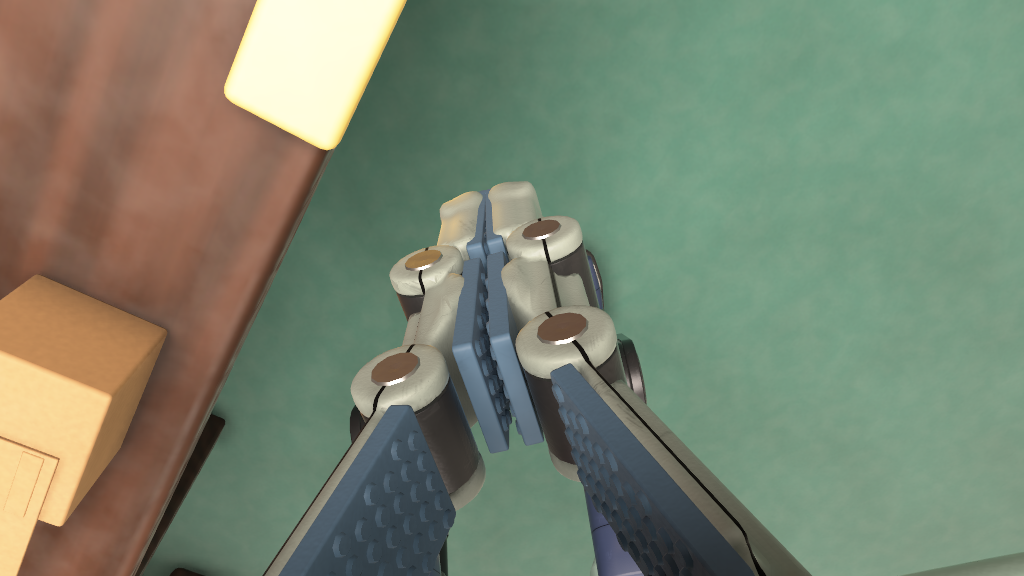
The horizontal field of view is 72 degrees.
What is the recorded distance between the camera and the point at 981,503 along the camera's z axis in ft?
5.131

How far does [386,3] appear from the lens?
0.374 metres

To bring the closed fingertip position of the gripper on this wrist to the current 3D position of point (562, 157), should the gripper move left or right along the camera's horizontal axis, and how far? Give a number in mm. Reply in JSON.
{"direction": "right", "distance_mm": 89}

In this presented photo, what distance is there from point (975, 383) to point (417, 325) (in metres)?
1.607

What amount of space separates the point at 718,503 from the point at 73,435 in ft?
1.505

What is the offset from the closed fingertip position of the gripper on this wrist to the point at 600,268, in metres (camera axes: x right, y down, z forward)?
(0.166, -0.029, 1.119)

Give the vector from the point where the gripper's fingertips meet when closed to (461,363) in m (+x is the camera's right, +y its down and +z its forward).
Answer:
(-0.005, 0.020, -0.053)

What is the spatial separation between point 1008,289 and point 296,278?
1335mm

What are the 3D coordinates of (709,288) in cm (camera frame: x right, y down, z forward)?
(37.0, 0.1, 131.1)

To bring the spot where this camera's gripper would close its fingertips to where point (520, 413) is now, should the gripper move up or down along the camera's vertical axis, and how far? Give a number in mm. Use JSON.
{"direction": "down", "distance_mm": 29}

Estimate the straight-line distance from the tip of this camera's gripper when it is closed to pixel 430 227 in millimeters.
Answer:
1092

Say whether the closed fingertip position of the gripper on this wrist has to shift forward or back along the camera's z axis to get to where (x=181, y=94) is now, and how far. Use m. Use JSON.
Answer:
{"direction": "forward", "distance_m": 0.245}

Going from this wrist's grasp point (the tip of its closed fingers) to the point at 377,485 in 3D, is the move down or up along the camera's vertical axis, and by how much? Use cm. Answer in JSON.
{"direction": "down", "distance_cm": 3.4}

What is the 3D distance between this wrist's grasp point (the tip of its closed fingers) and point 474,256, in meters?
0.019

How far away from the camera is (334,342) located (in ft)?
4.434

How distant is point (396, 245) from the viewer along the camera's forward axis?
1.262 meters

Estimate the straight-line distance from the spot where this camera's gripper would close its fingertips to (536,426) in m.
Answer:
0.056

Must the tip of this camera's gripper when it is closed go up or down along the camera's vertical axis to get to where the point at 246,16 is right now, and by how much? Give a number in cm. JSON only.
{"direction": "up", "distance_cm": 14.7}

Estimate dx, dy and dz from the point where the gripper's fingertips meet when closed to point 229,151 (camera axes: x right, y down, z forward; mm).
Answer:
(-171, -77, 261)

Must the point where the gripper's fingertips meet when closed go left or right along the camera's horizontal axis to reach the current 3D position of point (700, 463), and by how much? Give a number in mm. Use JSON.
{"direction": "right", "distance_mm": 27}
